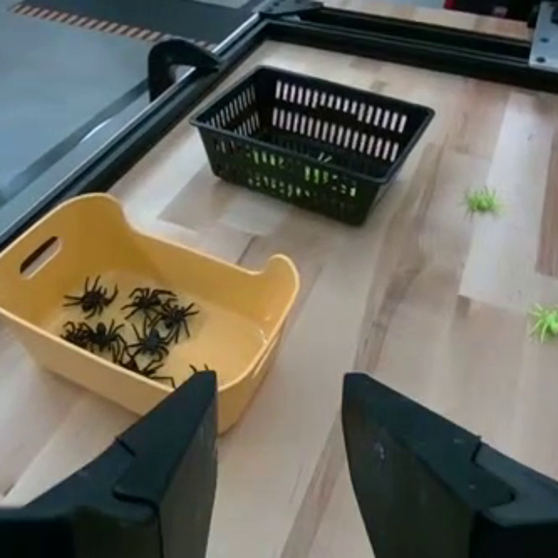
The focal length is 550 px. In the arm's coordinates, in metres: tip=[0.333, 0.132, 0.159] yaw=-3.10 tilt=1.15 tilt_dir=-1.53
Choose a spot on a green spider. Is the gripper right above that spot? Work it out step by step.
Green spider: at (553, 319)
Where the gripper would land: below the image
Gap right in the image ≈ 0.188 m
Gap up in the image ≈ 0.167 m
Image right, in the arm's axes = (cos(yaw), sin(yaw)) = (cos(-3.10), sin(-3.10)) = (-0.999, -0.042)
Image up, in the arm's axes = (-sin(yaw), cos(yaw)) = (0.042, -0.999)
Move = gap right · image right + gap up · image up = 0.188 · (-0.999, -0.042) + 0.167 · (0.042, -0.999) = (-0.181, -0.175) m
Goal = tip + move = (0.333, 0.132) + (-0.181, -0.175) = (0.152, -0.043) m
Length of the move = √((-0.181)² + (-0.175)²) = 0.252 m
Lined up (within 0.02 m)? 0.252 ≥ 0.02, so no
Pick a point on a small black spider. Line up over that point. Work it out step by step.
Small black spider: at (173, 314)
Where the gripper would land: below the image
Gap right in the image ≈ -0.048 m
Gap up in the image ≈ 0.167 m
Image right, in the arm's axes = (cos(yaw), sin(yaw)) = (cos(-3.10), sin(-3.10)) = (-0.999, -0.042)
Image up, in the arm's axes = (-sin(yaw), cos(yaw)) = (0.042, -0.999)
Move = gap right · image right + gap up · image up = -0.048 · (-0.999, -0.042) + 0.167 · (0.042, -0.999) = (0.055, -0.165) m
Goal = tip + move = (0.333, 0.132) + (0.055, -0.165) = (0.388, -0.033) m
Length of the move = √(0.055² + (-0.165)²) = 0.174 m
Lined up before moving (within 0.02 m)? 0.174 ≥ 0.02, so no
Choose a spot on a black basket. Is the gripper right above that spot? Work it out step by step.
Black basket: at (307, 138)
Where the gripper would land: below the image
Gap right in the image ≈ 0.053 m
Gap up in the image ≈ 0.367 m
Image right, in the arm's axes = (cos(yaw), sin(yaw)) = (cos(-3.10), sin(-3.10)) = (-0.999, -0.042)
Image up, in the arm's axes = (-sin(yaw), cos(yaw)) = (0.042, -0.999)
Move = gap right · image right + gap up · image up = 0.053 · (-0.999, -0.042) + 0.367 · (0.042, -0.999) = (-0.038, -0.369) m
Goal = tip + move = (0.333, 0.132) + (-0.038, -0.369) = (0.295, -0.237) m
Length of the move = √((-0.038)² + (-0.369)²) = 0.371 m
Lined up (within 0.02 m)? 0.371 ≥ 0.02, so no
